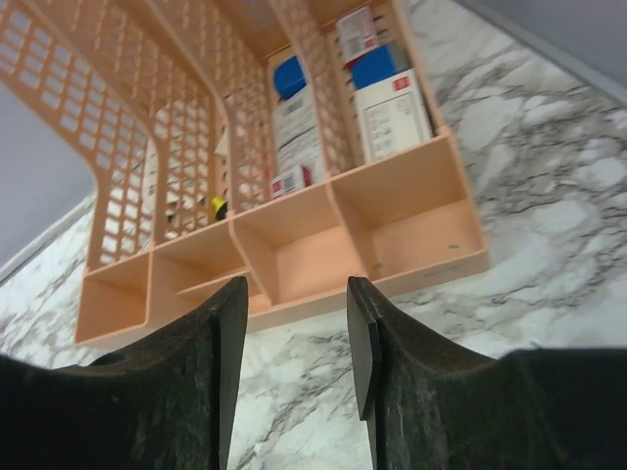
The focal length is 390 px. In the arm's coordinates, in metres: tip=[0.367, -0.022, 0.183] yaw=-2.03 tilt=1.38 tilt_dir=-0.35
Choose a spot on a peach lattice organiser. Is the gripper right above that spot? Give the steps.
Peach lattice organiser: pixel (416, 211)
Where the gripper would land: (408, 352)
Offset right in the image: about 0.023 m
Offset up in the image: about 0.106 m
Image right, in the arm's axes = (cos(yaw), sin(yaw)) = (cos(-2.03), sin(-2.03)) = (-0.443, -0.896)
Image up, in the arm's axes = (-sin(yaw), cos(yaw)) = (0.896, -0.443)
Move = offset right * image right + offset up * image up = 0.023 * (-0.443, -0.896) + 0.106 * (0.896, -0.443) = (0.085, -0.068) m
Target = tip + move = (0.367, -0.022) + (0.085, -0.068) = (0.452, -0.090) m
Length of the move = sqrt(0.085^2 + (-0.068)^2) = 0.109 m
Lined up (within 0.02 m)? 0.109 >= 0.02, so no
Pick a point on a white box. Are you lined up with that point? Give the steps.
White box: pixel (392, 113)
Where the gripper would land: (408, 352)
Offset right in the image: about 0.021 m, ignoring height (the point only appears left of the landing spot because of the viewpoint)
Offset up in the image: about 0.182 m
Image right, in the arm's axes = (cos(yaw), sin(yaw)) = (cos(-2.03), sin(-2.03)) = (-0.443, -0.896)
Image up, in the arm's axes = (-sin(yaw), cos(yaw)) = (0.896, -0.443)
Move = offset right * image right + offset up * image up = 0.021 * (-0.443, -0.896) + 0.182 * (0.896, -0.443) = (0.154, -0.099) m
Target = tip + move = (0.367, -0.022) + (0.154, -0.099) = (0.521, -0.121) m
Length of the move = sqrt(0.154^2 + (-0.099)^2) = 0.183 m
Lined up (within 0.02 m)? 0.183 >= 0.02, so no
